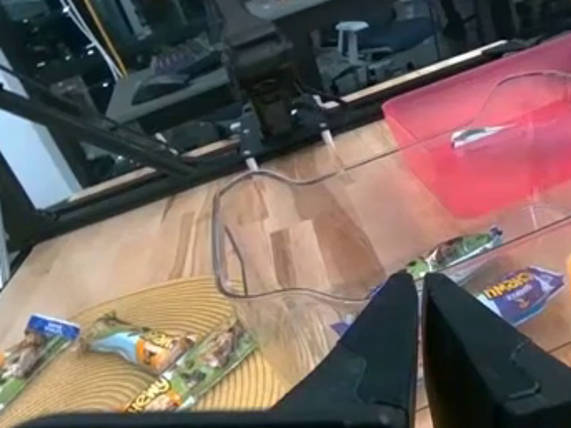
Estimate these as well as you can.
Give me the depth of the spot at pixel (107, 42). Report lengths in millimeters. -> Roughly 3769 mm
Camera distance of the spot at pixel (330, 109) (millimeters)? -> Roughly 801 mm
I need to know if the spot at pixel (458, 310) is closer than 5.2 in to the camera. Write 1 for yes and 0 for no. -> 1
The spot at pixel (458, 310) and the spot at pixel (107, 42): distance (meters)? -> Roughly 4.047 m
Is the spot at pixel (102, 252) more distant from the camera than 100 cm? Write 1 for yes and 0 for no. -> 0
